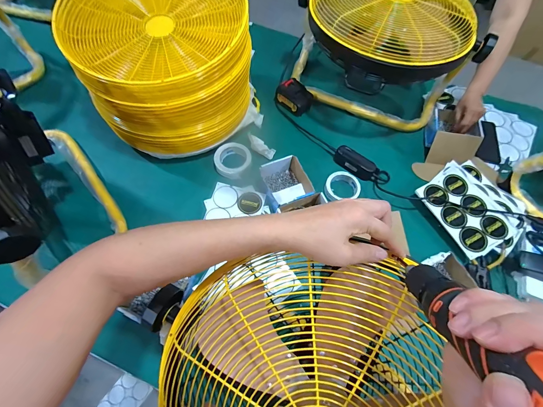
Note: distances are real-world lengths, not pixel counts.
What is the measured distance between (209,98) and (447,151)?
0.70m

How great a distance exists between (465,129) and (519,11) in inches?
12.12

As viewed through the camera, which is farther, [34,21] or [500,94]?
[500,94]

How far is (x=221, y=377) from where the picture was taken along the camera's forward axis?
1.194 ft

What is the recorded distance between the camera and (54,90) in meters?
0.94

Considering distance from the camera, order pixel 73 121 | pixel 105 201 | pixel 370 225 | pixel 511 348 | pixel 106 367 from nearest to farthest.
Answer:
pixel 511 348, pixel 370 225, pixel 105 201, pixel 73 121, pixel 106 367

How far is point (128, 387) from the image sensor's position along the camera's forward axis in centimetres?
114.6

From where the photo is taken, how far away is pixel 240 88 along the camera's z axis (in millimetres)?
710

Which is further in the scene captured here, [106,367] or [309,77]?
[106,367]

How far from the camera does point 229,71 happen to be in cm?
62.2

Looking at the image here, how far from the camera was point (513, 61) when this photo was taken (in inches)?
73.69

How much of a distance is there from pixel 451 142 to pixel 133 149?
0.94m

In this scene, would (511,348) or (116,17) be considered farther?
(116,17)

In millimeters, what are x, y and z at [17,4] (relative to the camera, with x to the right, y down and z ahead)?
(-935, -733, 967)

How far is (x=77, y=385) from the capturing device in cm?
106.5

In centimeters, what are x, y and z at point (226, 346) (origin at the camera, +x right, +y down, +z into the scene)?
(-6.3, 20.2, 37.1)

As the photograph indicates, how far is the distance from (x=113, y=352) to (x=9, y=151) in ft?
1.57

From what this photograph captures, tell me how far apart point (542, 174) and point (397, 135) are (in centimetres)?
44.2

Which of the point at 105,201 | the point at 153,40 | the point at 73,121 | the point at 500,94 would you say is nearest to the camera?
the point at 153,40

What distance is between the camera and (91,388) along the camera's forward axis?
1094 millimetres

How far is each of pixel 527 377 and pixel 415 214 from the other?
674mm

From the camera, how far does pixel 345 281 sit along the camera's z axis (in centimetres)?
32.4

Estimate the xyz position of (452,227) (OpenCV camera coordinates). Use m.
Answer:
(0.478, 0.064, 0.694)
